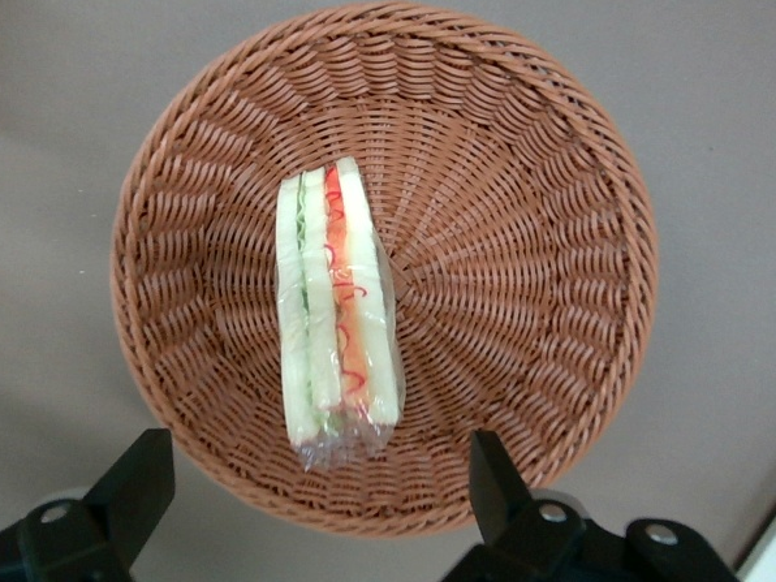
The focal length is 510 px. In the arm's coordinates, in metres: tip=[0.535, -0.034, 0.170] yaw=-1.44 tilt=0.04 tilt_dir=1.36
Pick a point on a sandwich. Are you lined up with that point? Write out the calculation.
Sandwich: at (336, 310)
Where the gripper would land: (336, 387)
Offset right in the image ~ 0.000 m
Offset up in the image ~ 0.027 m
Image right, in the arm's axes = (cos(yaw), sin(yaw)) = (cos(-1.44), sin(-1.44)) = (0.130, -0.991)
Image up, in the arm's axes = (-sin(yaw), cos(yaw)) = (0.991, 0.130)
Move = offset right * image right + offset up * image up = 0.000 * (0.130, -0.991) + 0.027 * (0.991, 0.130) = (0.027, 0.004) m
Goal = tip + move = (0.535, -0.034) + (0.027, 0.004) = (0.562, -0.030) m
Distance to move = sqrt(0.027**2 + 0.004**2) = 0.027 m
Lined up (within 0.02 m)? 0.027 >= 0.02, so no
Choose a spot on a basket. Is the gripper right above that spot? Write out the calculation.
Basket: at (529, 218)
Where the gripper would land: (336, 387)
Offset right in the image ~ 0.108 m
Offset up in the image ~ 0.063 m
Image right, in the arm's axes = (cos(yaw), sin(yaw)) = (cos(-1.44), sin(-1.44)) = (0.130, -0.991)
Image up, in the arm's axes = (-sin(yaw), cos(yaw)) = (0.991, 0.130)
Move = offset right * image right + offset up * image up = 0.108 * (0.130, -0.991) + 0.063 * (0.991, 0.130) = (0.076, -0.099) m
Goal = tip + move = (0.535, -0.034) + (0.076, -0.099) = (0.611, -0.133) m
Distance to move = sqrt(0.076**2 + (-0.099)**2) = 0.125 m
Lined up (within 0.02 m)? 0.125 >= 0.02, so no
